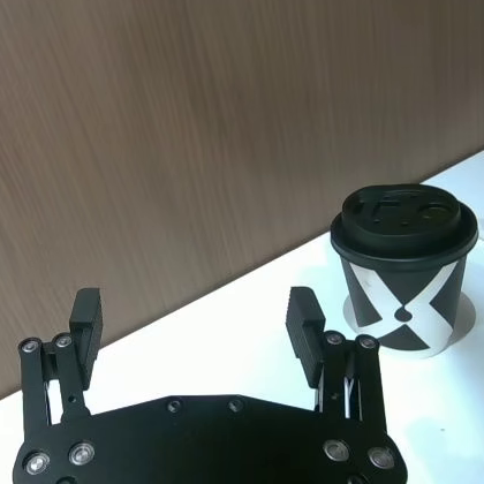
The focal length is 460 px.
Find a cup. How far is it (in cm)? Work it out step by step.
Position in the image: (403, 239)
Endpoints: (334, 248), (462, 281)
Size in the image = √((462 - 334)² + (281 - 248)²) = 132 px
Actual size ≈ 8.2 cm
Distance from the camera = focal length · actual size / size in the image = 460 · 8.2 / 132 = 28.6 cm
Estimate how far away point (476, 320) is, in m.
0.336
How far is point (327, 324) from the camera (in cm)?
37.6
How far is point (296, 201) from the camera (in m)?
0.476
